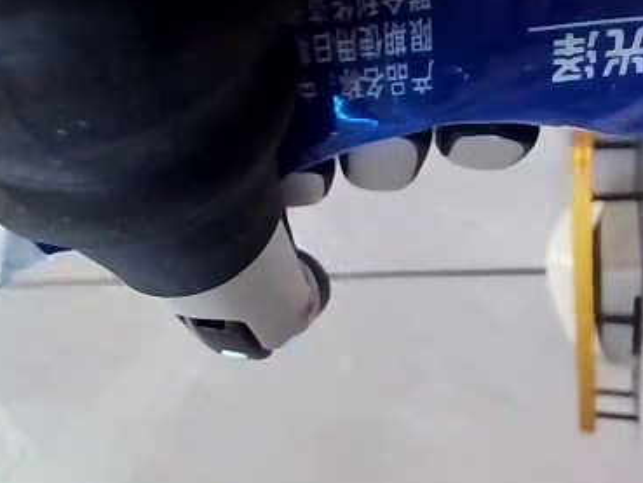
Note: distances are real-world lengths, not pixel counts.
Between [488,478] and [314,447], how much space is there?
0.275 meters

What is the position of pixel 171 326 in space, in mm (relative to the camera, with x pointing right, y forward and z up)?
(-203, 751, -114)

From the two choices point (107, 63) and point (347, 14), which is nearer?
point (107, 63)

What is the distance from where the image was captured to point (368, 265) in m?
0.642

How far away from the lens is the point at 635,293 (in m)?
0.415

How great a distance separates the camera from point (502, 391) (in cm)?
66.3

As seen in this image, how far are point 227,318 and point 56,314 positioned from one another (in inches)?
32.05

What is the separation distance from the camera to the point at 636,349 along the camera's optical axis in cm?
46.0

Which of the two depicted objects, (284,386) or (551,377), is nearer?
(551,377)

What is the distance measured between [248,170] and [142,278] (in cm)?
2.8

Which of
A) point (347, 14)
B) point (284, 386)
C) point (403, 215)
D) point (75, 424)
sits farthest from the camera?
point (75, 424)

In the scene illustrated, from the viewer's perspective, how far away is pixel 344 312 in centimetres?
69.2

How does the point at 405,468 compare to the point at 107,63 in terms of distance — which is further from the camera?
the point at 405,468

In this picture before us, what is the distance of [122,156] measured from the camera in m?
0.062

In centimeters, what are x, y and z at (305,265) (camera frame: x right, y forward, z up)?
(-0.3, 10.8, -0.5)

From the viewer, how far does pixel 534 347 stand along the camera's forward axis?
60.2 centimetres

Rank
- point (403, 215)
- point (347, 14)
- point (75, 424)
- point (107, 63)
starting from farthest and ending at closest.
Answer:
point (75, 424) → point (403, 215) → point (347, 14) → point (107, 63)

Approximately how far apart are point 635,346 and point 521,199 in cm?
16.4

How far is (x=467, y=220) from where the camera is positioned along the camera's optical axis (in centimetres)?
54.2

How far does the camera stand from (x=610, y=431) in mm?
639

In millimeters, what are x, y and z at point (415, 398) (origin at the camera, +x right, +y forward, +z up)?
(131, 734, -213)

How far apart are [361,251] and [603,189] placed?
291 millimetres
